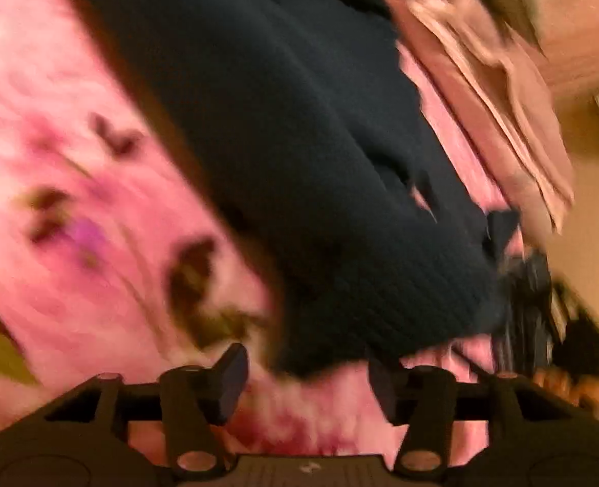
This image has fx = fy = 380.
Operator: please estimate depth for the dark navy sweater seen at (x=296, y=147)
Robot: approx. 0.179 metres
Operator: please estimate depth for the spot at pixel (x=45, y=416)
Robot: approx. 0.067 metres
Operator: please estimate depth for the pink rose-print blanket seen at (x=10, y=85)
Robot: approx. 0.120 metres
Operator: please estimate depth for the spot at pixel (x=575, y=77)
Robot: approx. 1.412 metres
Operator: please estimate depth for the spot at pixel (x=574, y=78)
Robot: approx. 1.417 metres
